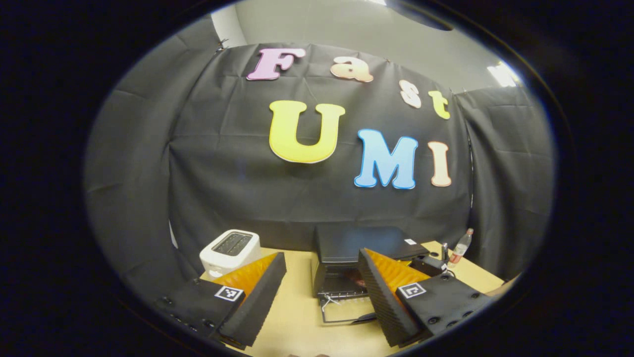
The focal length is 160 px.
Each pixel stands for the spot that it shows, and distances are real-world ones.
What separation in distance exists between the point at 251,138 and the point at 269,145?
0.092m

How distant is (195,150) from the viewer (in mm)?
568

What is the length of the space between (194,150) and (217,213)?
356 mm

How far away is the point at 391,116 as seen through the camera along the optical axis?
70.5 cm

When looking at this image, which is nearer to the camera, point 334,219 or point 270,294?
point 270,294

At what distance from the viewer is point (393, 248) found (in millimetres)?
409

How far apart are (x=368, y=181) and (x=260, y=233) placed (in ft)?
1.866

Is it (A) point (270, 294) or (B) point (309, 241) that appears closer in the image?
(A) point (270, 294)

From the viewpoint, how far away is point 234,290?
2.48 inches

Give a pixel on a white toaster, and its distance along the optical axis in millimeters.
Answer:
(230, 250), 374 millimeters

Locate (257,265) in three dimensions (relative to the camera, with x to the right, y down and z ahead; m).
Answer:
(-0.051, 0.080, 0.109)

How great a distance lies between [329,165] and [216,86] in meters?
0.784

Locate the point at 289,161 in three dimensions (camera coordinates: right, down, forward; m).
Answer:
(-0.119, -0.098, 0.654)

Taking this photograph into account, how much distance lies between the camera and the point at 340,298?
1.143ft

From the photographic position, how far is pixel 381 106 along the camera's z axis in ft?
2.281

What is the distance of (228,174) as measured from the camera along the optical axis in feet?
2.009

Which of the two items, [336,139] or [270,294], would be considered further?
[336,139]

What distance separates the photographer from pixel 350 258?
0.361m
